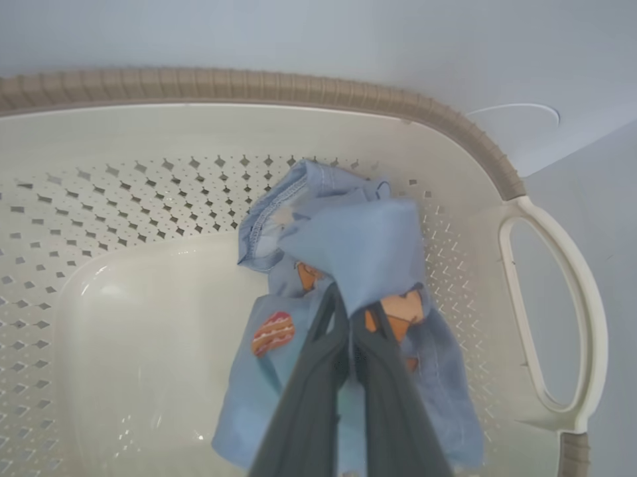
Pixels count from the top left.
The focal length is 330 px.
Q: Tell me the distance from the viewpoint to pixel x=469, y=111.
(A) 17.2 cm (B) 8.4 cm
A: A
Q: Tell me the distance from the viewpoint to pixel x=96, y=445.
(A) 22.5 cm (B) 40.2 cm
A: A
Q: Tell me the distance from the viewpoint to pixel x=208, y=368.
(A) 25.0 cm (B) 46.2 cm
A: A
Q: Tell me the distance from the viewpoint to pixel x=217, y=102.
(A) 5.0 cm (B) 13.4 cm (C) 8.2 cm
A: B
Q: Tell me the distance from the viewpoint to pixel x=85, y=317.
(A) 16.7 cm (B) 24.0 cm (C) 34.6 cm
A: B
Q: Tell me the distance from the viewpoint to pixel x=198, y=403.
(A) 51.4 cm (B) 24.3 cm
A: B
